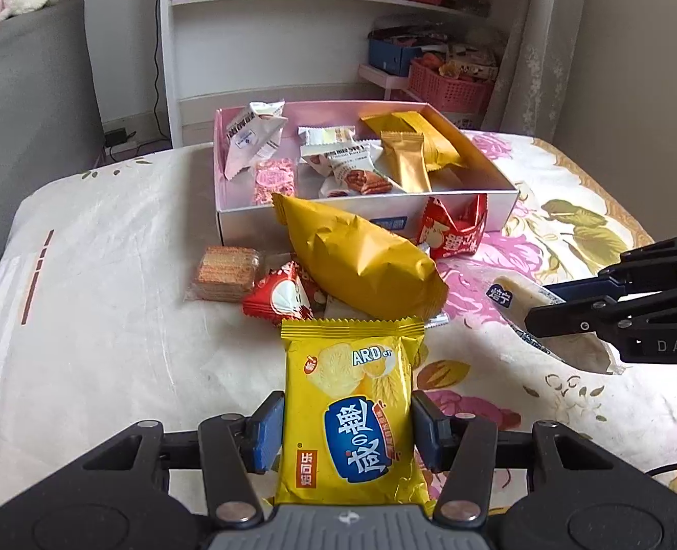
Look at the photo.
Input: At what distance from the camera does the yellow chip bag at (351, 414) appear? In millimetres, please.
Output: 135 mm from the camera.
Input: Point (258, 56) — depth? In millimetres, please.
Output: About 1069 mm from the camera.
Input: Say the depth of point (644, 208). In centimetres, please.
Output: Close to 73.7 cm.
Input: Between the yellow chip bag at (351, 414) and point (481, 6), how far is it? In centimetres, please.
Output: About 132.0 cm, straight-line.
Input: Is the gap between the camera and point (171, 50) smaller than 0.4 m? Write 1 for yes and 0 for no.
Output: 0
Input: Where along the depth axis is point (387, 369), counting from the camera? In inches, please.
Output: About 5.8 in from the camera.
